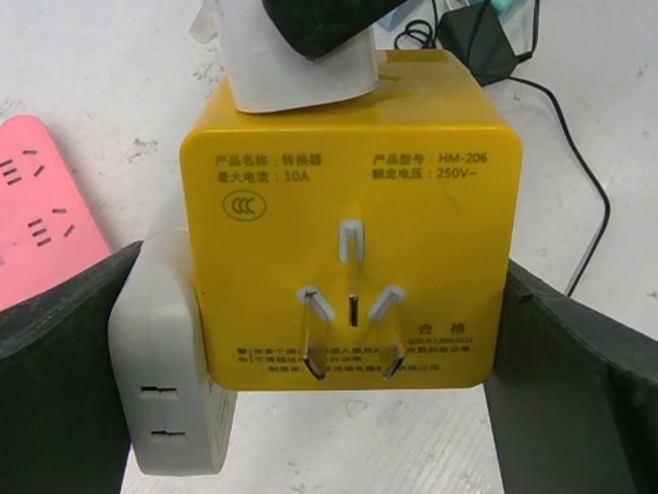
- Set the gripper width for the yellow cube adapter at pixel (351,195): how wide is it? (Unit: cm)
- 5.6 centimeters
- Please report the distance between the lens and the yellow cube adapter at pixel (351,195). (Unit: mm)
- 100 millimeters
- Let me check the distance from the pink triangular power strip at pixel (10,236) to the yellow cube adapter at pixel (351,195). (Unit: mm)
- 294 millimeters
